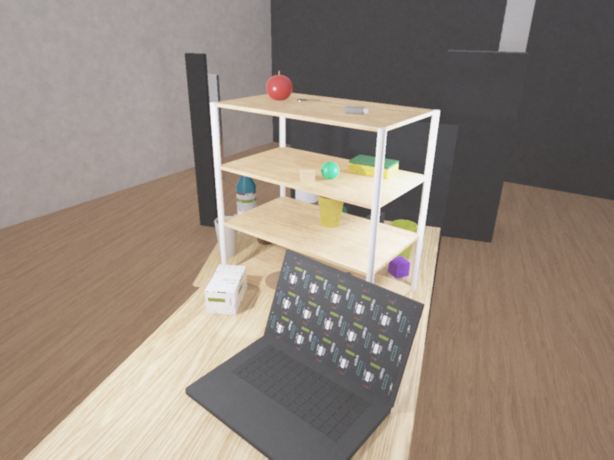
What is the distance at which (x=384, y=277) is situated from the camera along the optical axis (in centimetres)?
128.4

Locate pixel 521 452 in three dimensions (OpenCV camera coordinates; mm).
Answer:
(706, 733, 1489)

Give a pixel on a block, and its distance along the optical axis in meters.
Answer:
(307,173), 1.039 meters

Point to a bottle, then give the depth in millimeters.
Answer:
(245, 194), 1573 millimeters

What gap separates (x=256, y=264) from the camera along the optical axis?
1339 mm

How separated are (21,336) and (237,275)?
1.409 m

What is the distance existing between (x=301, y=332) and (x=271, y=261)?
0.416 m

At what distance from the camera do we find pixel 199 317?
3.649ft

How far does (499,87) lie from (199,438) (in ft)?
8.150

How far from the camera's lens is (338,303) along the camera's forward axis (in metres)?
0.922

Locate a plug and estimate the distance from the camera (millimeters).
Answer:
(356,110), 973 millimeters

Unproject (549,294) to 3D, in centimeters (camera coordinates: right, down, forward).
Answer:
(127.0, 34.0, 237.4)

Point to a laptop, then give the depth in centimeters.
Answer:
[315, 366], 94.1 centimeters

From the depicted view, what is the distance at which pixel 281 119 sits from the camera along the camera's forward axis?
1317 millimetres

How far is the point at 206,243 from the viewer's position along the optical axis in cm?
287.1

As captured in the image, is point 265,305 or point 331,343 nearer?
point 331,343

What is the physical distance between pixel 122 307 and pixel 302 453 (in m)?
1.721

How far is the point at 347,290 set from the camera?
2.992 ft

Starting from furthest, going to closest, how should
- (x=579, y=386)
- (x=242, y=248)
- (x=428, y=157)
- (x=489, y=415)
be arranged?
(x=579, y=386)
(x=489, y=415)
(x=242, y=248)
(x=428, y=157)

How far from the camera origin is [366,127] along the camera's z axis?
87.1cm

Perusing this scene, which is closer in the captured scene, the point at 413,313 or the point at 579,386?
the point at 413,313
